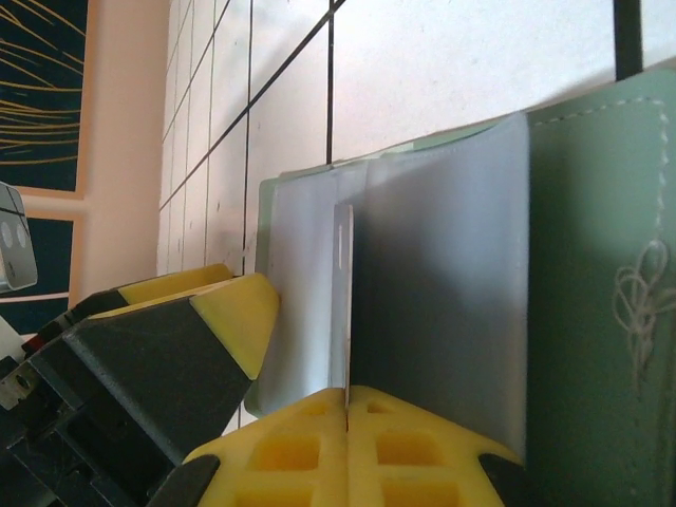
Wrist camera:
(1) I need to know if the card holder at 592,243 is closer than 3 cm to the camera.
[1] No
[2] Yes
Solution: [1] No
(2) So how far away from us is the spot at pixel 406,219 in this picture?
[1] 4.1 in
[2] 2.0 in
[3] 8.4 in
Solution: [1] 4.1 in
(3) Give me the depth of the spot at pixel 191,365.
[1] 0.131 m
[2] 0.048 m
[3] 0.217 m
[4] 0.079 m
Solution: [1] 0.131 m
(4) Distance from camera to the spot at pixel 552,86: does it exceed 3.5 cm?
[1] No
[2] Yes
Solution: [2] Yes
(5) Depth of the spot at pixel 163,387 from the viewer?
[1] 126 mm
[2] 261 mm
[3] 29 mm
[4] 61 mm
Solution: [1] 126 mm
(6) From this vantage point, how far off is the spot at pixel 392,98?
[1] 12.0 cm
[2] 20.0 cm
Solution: [1] 12.0 cm
